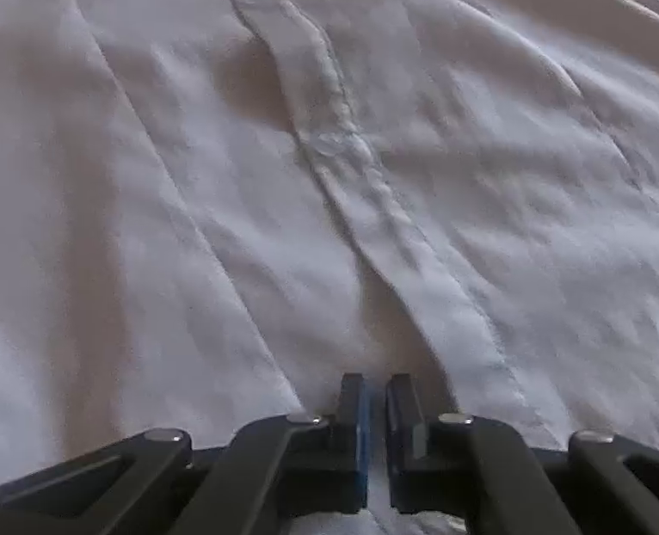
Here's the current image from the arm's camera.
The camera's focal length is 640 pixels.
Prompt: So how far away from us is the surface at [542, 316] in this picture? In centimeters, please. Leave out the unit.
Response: 18.8

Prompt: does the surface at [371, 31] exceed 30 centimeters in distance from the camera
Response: no

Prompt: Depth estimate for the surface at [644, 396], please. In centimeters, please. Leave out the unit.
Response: 18.0

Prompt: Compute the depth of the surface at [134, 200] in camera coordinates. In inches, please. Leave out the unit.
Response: 7.3

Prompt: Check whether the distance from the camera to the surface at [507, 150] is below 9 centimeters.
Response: no

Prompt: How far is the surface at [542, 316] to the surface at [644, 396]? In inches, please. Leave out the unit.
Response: 1.7

